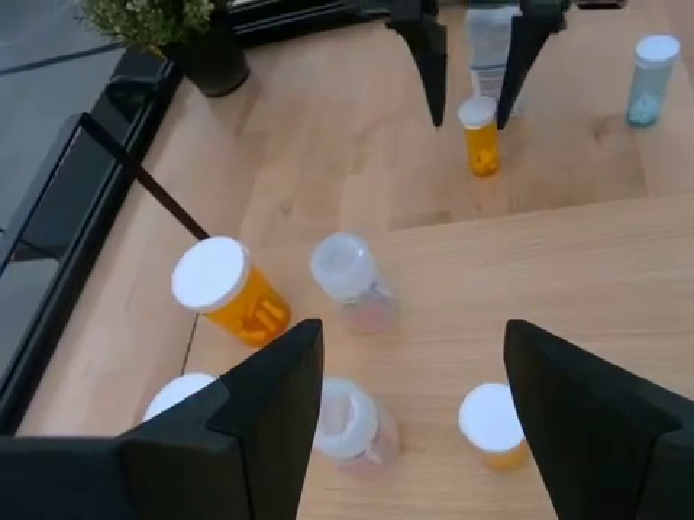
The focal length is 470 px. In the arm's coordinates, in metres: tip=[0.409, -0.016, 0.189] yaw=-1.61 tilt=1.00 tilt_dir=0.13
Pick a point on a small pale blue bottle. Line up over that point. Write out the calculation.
Small pale blue bottle: pixel (657, 48)
Where the gripper would land: (476, 478)
Gap right in the image ≈ 0.156 m
Gap up in the image ≈ 0.249 m
Image right, in the arm's axes = (cos(yaw), sin(yaw)) = (cos(-1.61), sin(-1.61)) = (-0.039, -0.999)
Image up, in the arm's axes = (-sin(yaw), cos(yaw)) = (0.999, -0.039)
Move = gap right × image right + gap up × image up = 0.156 × (-0.039, -0.999) + 0.249 × (0.999, -0.039) = (0.243, -0.166) m
Goal = tip + move = (0.409, -0.016) + (0.243, -0.166) = (0.652, -0.182) m
Length of the move = √(0.243² + (-0.166)²) = 0.294 m
Lined up before moving (within 0.02 m)? 0.294 ≥ 0.02, so no
